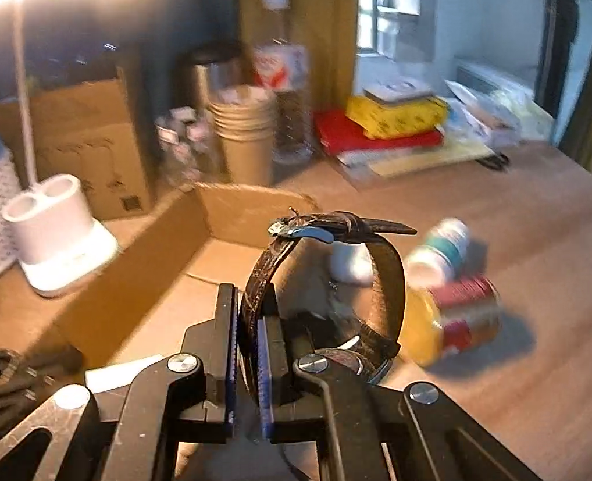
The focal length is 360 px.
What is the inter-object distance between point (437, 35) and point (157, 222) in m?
2.430

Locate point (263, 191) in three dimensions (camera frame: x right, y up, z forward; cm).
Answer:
(-2.8, 4.3, 31.3)

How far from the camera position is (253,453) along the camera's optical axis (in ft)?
0.680

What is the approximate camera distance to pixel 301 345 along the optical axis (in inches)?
3.76

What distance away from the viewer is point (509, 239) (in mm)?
360

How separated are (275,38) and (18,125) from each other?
0.337 m

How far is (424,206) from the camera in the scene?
16.22 inches

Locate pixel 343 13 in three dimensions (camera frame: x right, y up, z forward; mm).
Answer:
(78, 311, 426)

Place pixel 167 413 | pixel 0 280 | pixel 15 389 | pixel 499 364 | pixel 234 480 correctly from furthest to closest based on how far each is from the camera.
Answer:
pixel 0 280 → pixel 499 364 → pixel 234 480 → pixel 15 389 → pixel 167 413

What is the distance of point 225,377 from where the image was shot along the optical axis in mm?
79

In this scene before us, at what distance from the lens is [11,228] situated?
0.276m

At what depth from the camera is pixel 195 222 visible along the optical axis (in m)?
0.335

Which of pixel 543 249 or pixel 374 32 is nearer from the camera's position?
pixel 543 249

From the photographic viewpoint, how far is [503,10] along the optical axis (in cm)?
160.1

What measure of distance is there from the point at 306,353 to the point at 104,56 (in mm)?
416

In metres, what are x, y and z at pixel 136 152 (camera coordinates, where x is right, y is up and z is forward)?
(-0.170, 0.093, 0.348)

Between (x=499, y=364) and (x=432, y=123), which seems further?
(x=432, y=123)

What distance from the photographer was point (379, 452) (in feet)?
0.190

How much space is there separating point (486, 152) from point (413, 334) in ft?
1.237

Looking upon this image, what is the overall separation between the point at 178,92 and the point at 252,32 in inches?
4.92

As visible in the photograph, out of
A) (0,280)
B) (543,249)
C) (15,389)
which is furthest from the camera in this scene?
(543,249)

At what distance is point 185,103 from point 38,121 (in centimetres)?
19.0
